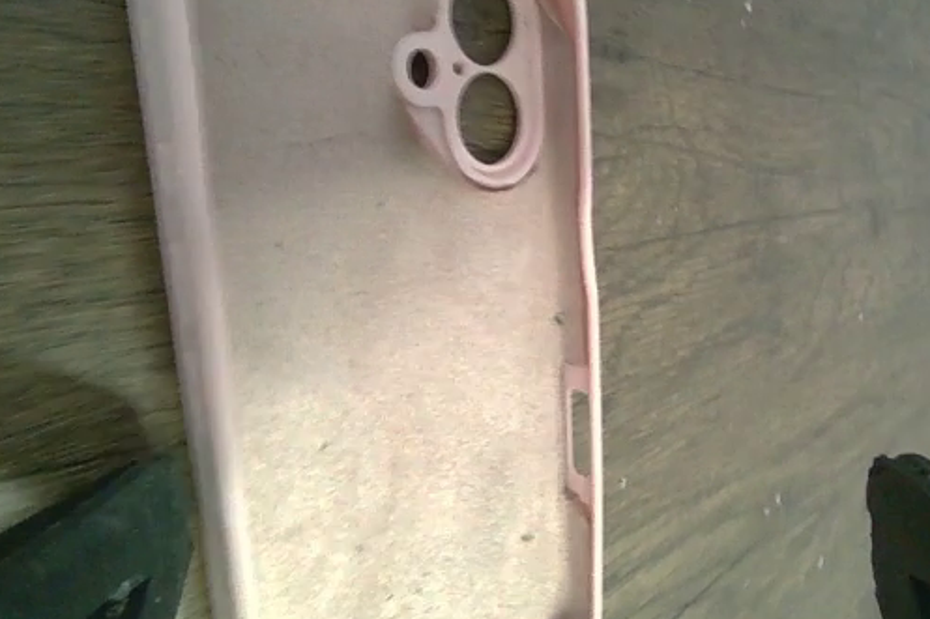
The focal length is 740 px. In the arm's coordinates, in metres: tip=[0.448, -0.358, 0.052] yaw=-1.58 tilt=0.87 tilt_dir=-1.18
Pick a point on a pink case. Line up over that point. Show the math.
Pink case: at (382, 294)
Spot straight below the gripper: (366, 431)
Offset right in the image ~ 0.005 m
Offset up in the image ~ 0.021 m
Image right, in the arm's axes = (cos(yaw), sin(yaw)) = (cos(-1.58), sin(-1.58)) = (-0.009, -1.000)
Image up, in the arm's axes = (-sin(yaw), cos(yaw)) = (1.000, -0.009)
Move = offset right * image right + offset up * image up = 0.005 * (-0.009, -1.000) + 0.021 * (1.000, -0.009) = (0.021, -0.005) m
Target = tip + move = (0.448, -0.358) + (0.021, -0.005) = (0.469, -0.363) m
Length of the move = sqrt(0.021**2 + (-0.005)**2) = 0.022 m
Lined up before moving (within 0.02 m)? 0.022 >= 0.02, so no
